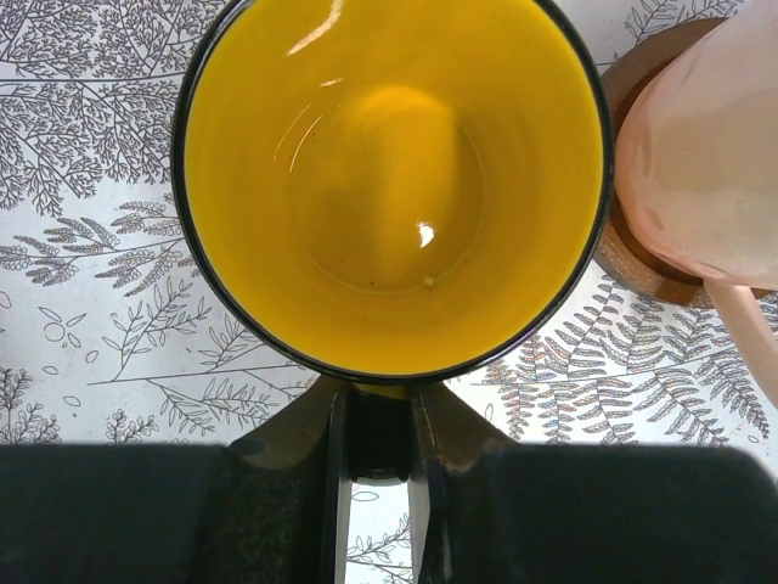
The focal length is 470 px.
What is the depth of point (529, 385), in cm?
19.5
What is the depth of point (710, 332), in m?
0.195
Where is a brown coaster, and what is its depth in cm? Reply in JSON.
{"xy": [625, 260], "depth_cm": 18.0}
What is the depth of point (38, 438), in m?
0.193
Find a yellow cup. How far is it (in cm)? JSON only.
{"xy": [393, 167], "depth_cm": 13.9}
